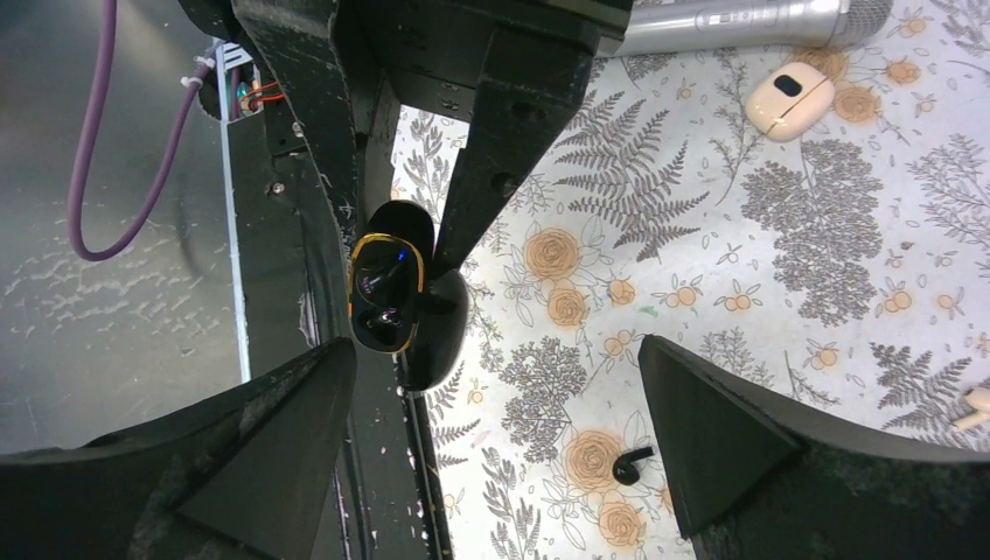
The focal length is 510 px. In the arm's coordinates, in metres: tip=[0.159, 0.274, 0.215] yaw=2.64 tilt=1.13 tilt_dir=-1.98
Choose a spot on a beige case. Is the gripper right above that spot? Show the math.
Beige case: pixel (781, 113)
Spot straight below the gripper: (558, 385)
Offset right in the image ≈ 0.159 m
Offset up in the image ≈ 0.180 m
Image right, in the arm's axes = (cos(yaw), sin(yaw)) = (cos(2.64), sin(2.64)) = (-0.877, 0.481)
Image up, in the arm's axes = (-sin(yaw), cos(yaw)) = (-0.481, -0.877)
Move = offset right × image right + offset up × image up = 0.159 × (-0.877, 0.481) + 0.180 × (-0.481, -0.877) = (-0.226, -0.081) m
Goal = tip + move = (0.159, 0.274) + (-0.226, -0.081) = (-0.067, 0.193) m
Distance to move = √((-0.226)² + (-0.081)²) = 0.240 m
Lined up (within 0.02 m)? 0.240 ≥ 0.02, so no
